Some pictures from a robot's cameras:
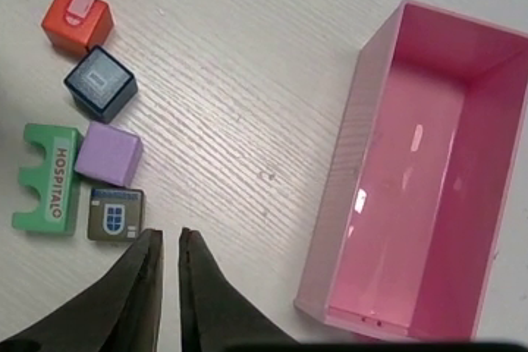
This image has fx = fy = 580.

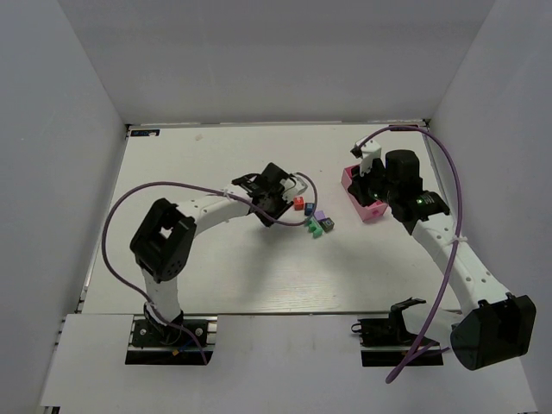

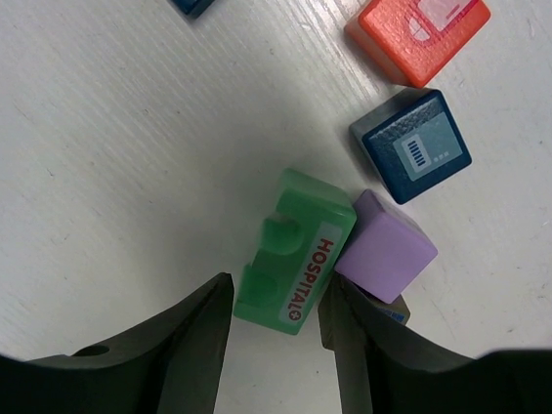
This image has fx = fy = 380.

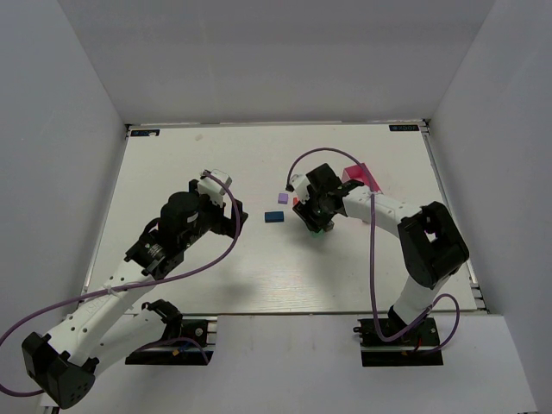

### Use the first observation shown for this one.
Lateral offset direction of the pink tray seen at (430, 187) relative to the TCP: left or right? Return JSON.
{"result": "right"}

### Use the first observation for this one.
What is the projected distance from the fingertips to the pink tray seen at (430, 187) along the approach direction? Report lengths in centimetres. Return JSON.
{"result_cm": 13.7}

